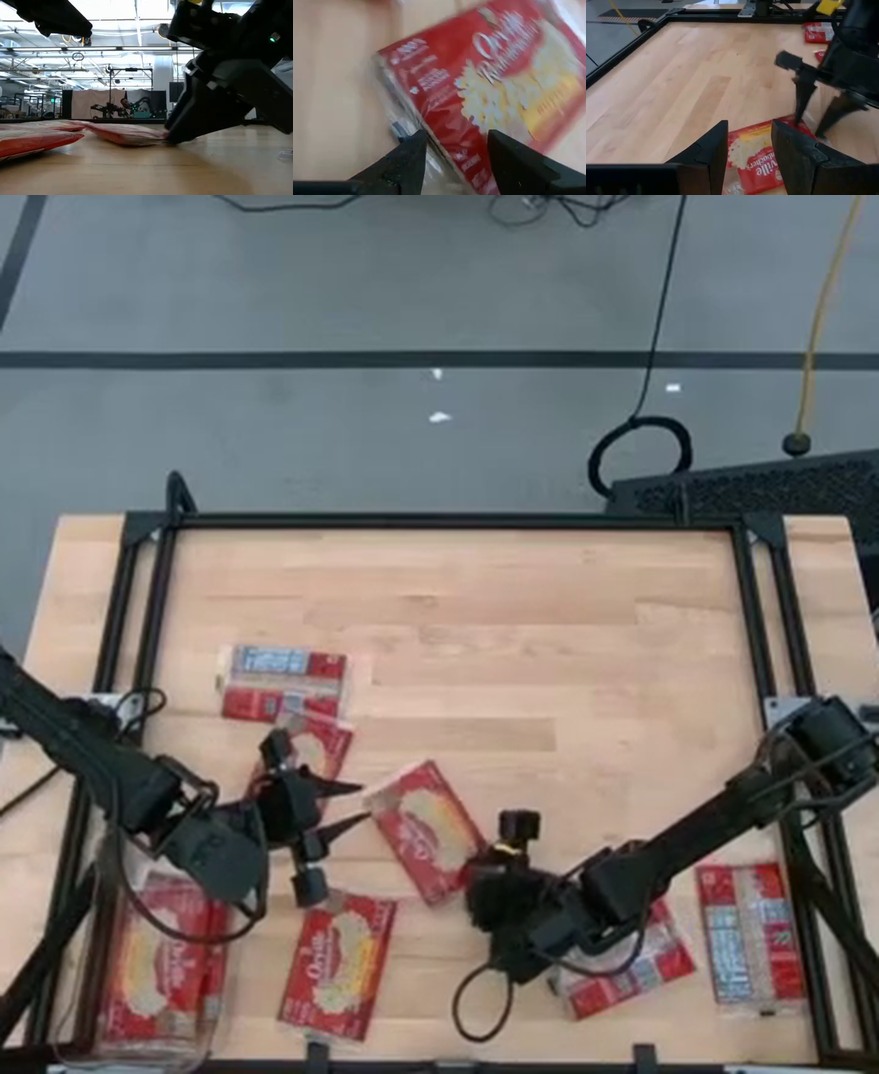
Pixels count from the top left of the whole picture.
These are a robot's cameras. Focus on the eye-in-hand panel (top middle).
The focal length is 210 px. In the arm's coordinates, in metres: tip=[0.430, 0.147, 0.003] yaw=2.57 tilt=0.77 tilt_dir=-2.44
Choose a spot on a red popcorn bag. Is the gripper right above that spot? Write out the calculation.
Red popcorn bag: at (499, 88)
Going straight down, the gripper lands at: (455, 137)
Gap right in the picture: about 0.024 m
Gap up in the picture: about 0.029 m
Picture right, in the arm's axes = (cos(yaw), sin(yaw)) = (cos(2.57), sin(2.57)) = (-0.841, 0.541)
Picture up, in the arm's axes = (-sin(yaw), cos(yaw)) = (-0.541, -0.841)
Move = gap right * picture right + gap up * picture up = 0.024 * (-0.841, 0.541) + 0.029 * (-0.541, -0.841) = (-0.036, -0.011) m
New position = tip + move = (0.430, 0.147) + (-0.036, -0.011) = (0.394, 0.136) m
Distance to move = sqrt((-0.036)^2 + (-0.011)^2) = 0.038 m
Lined up (within 0.02 m)? 0.038 >= 0.02, so no
